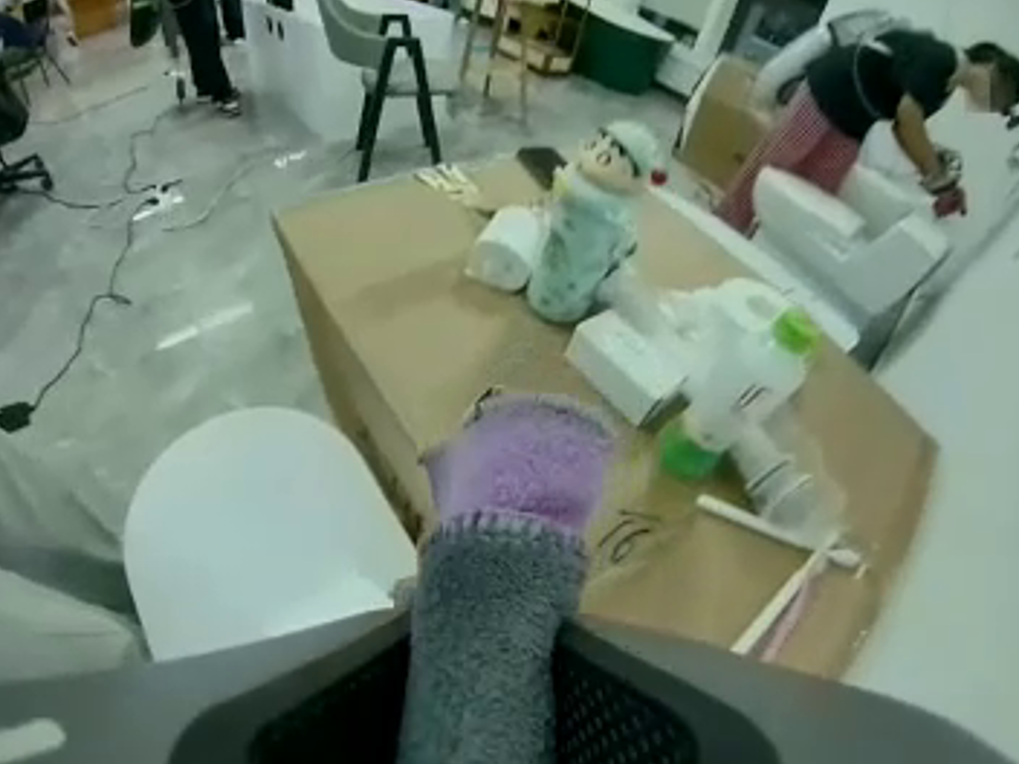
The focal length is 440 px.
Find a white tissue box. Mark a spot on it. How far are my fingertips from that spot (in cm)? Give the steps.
Where the fingertips would meet: at (457, 603), depth ≈ 10.7 cm
White tissue box: at (638, 377), depth ≈ 40.7 cm
Forward = object depth − fingertip depth = 40.7 − 10.7 = 30.0 cm
Right of the fingertips ≈ 15.5 cm
Down from the fingertips ≈ -7.3 cm
Distance = √(forward² + right² + down²) = √(30.0² + 15.5² + (-7.3)²) = 34.5 cm
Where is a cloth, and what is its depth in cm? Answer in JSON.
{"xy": [806, 146], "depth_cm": 139.6}
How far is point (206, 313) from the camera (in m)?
1.27
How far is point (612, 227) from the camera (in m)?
0.38
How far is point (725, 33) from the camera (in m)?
2.83
